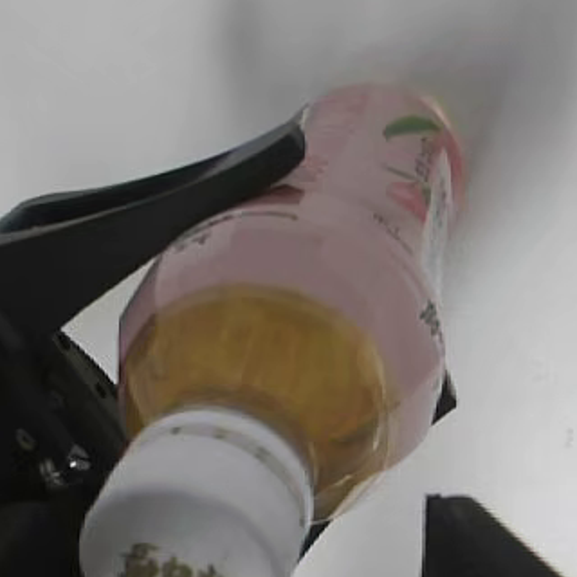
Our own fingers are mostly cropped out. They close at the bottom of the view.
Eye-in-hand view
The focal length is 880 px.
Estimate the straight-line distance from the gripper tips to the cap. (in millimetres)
About 21 millimeters straight-line.
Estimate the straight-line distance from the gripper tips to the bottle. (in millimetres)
About 30 millimeters straight-line.
